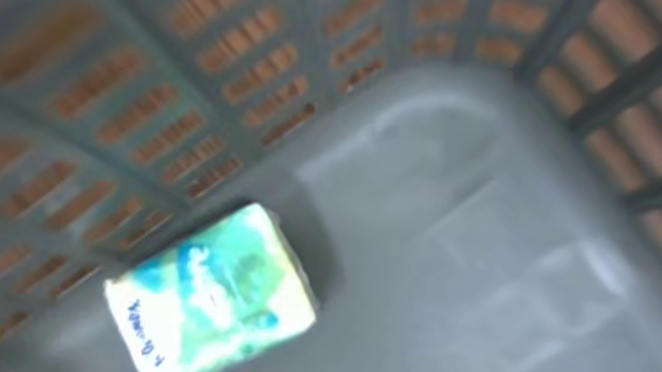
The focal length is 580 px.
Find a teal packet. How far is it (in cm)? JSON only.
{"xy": [213, 300], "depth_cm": 22.4}
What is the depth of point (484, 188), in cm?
23.8
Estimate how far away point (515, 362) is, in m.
0.236
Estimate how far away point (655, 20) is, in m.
0.150
